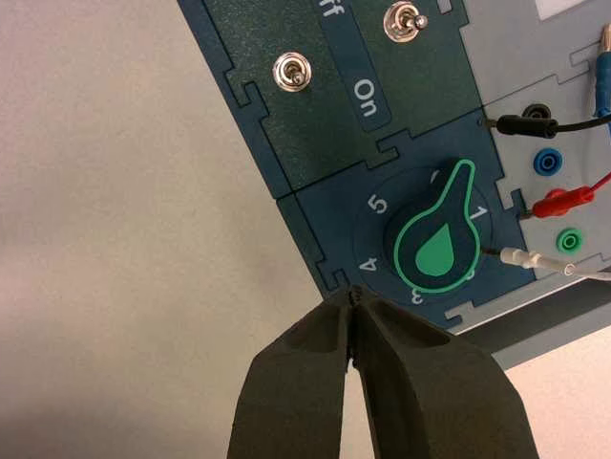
estimated 3D distance, point (17,90) to point (13,150): 1.5 inches.
d(point (484,323), point (110,427)): 11.9 inches.
point (484,323) depth: 9.5 inches.
point (13,150) z-depth: 10.8 inches.
estimated depth of point (507,144): 7.6 inches.
lens-to-point (249,410) distance: 2.8 inches.
camera range to point (478,212): 8.0 inches.
lens-to-point (110,427) distance: 13.2 inches.
